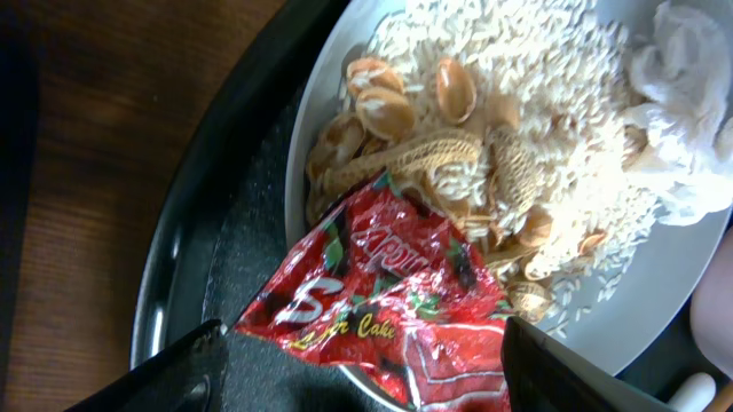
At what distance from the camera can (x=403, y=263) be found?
98mm

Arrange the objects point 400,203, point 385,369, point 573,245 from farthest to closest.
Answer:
point 573,245, point 385,369, point 400,203

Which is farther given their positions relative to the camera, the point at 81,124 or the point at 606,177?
the point at 606,177

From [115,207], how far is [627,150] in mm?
183

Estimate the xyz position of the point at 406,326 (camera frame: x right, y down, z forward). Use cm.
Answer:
(1.2, 3.7, 11.3)

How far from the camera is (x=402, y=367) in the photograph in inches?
4.63

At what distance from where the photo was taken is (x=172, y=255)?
10.2cm

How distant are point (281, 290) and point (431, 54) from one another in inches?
3.36

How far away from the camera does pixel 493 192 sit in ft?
0.39

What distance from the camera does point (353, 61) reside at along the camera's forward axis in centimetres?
11.3

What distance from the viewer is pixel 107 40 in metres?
0.10

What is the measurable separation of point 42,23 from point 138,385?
0.319 ft

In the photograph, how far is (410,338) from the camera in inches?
4.57

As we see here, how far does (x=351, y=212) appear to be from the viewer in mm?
88

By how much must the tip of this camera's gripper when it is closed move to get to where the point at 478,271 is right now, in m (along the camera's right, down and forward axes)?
(0.032, -0.016, 0.008)

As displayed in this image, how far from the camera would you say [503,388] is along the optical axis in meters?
0.15

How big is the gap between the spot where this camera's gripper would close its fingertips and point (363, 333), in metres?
0.01

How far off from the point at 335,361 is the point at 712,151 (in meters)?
0.15

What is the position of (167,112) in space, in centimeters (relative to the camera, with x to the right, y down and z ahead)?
(-5.9, -2.8, 11.0)

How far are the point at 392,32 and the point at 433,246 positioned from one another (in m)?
0.07

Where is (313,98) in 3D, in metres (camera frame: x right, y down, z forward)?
(-0.014, -0.029, 0.100)

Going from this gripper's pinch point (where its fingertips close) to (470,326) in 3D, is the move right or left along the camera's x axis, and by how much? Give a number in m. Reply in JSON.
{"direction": "right", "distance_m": 0.035}

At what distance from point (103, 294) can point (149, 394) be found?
0.228ft

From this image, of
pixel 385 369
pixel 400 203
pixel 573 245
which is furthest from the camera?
pixel 573 245

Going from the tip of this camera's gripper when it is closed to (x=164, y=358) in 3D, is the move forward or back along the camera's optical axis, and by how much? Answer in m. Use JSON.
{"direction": "back", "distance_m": 0.023}

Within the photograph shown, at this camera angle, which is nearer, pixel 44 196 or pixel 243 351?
pixel 44 196

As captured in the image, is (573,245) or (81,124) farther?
(573,245)
